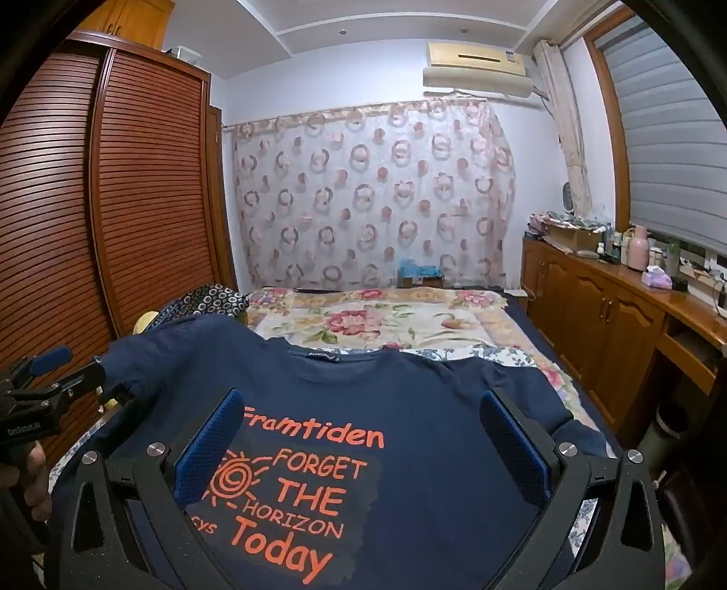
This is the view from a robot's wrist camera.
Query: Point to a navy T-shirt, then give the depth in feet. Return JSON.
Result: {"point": [409, 409], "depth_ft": 1.1}
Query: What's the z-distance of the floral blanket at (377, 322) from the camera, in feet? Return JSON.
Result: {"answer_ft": 3.9}
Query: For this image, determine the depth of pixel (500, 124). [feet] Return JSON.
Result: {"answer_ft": 5.2}
